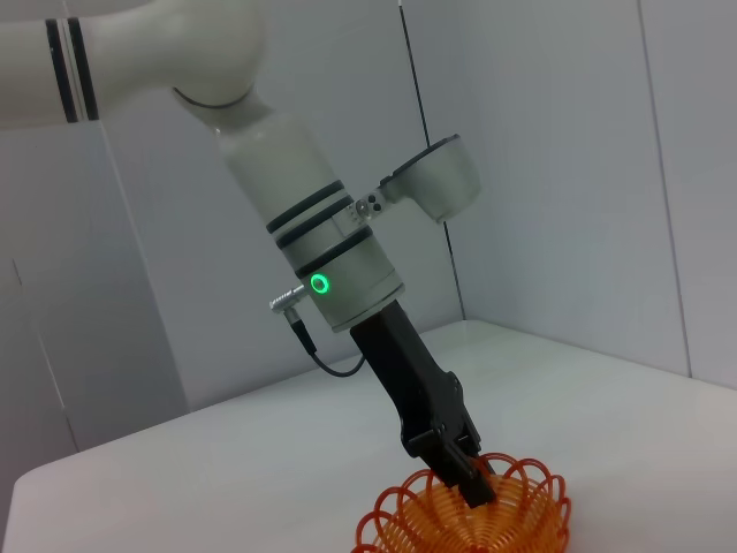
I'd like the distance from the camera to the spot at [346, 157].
87.5 cm
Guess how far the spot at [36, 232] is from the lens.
89.0 cm
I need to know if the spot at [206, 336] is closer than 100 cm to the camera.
yep
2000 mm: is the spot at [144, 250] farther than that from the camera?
nope
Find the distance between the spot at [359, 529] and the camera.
43.6 cm
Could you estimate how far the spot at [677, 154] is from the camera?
53.8 cm
